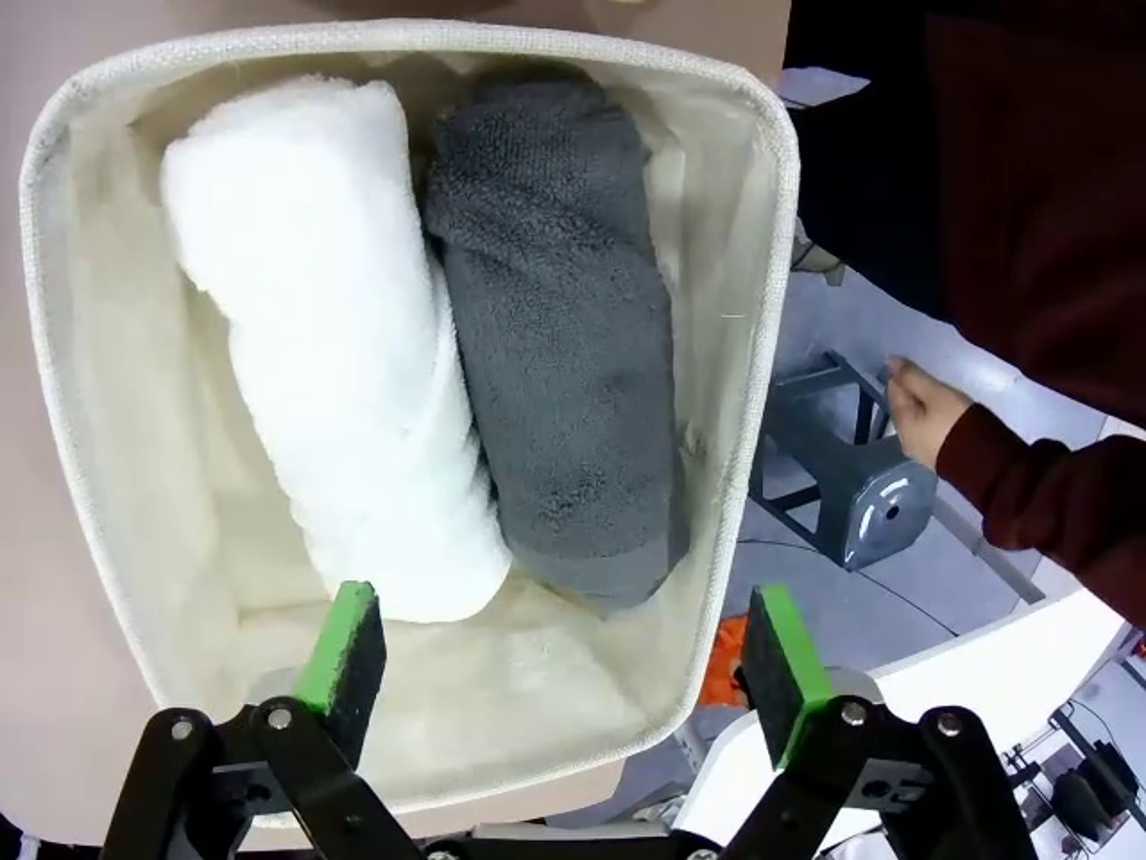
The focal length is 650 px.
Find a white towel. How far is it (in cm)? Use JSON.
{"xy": [289, 196], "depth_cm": 16.1}
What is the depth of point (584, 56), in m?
0.139
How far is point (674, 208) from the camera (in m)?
0.246
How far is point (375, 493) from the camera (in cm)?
22.0
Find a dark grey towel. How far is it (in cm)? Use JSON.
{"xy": [534, 183], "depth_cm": 17.9}
